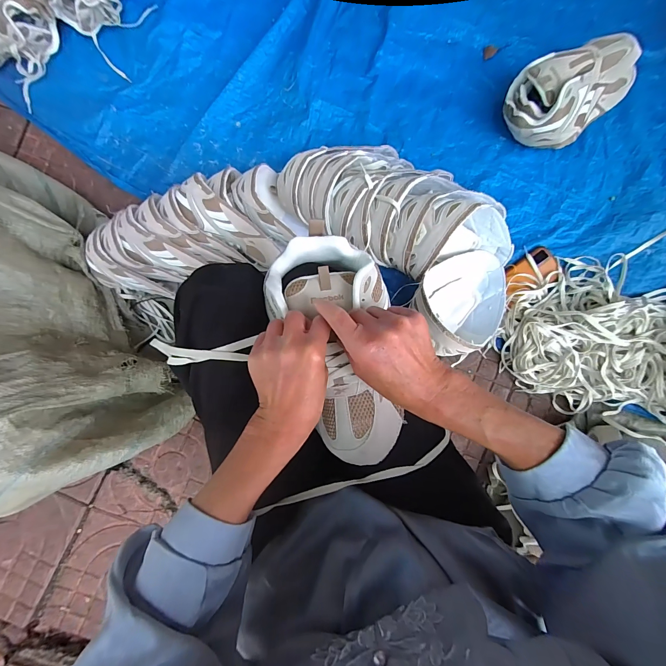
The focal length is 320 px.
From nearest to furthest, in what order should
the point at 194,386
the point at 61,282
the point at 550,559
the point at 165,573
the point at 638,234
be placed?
the point at 165,573, the point at 550,559, the point at 194,386, the point at 61,282, the point at 638,234

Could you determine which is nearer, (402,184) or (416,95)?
(402,184)

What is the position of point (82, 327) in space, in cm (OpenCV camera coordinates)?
(-47.3, -1.1, 60.6)

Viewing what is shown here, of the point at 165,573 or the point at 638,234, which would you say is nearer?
the point at 165,573

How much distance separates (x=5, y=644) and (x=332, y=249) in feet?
3.342

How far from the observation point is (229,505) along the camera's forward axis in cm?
25.5

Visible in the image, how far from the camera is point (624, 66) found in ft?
1.997

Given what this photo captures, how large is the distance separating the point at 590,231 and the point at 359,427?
2.267ft

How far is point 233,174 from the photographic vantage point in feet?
2.138

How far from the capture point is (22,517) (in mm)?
682

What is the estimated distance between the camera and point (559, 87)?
1.888 feet

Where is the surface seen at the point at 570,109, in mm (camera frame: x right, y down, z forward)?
(439, -413, 592)

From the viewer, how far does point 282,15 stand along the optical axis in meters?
0.731

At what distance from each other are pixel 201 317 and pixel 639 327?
782 millimetres

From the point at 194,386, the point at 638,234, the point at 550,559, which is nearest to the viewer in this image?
the point at 550,559

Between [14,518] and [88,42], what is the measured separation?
3.558 ft

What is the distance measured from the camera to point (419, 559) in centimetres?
28.0

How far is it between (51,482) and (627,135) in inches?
48.40

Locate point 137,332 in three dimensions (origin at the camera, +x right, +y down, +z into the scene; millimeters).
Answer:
(-440, -2, 724)

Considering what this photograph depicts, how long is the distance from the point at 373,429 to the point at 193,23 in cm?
99.1

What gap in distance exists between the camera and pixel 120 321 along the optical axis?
66.9 cm

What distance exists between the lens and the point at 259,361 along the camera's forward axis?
27.7 centimetres

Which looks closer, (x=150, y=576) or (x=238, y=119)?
(x=150, y=576)
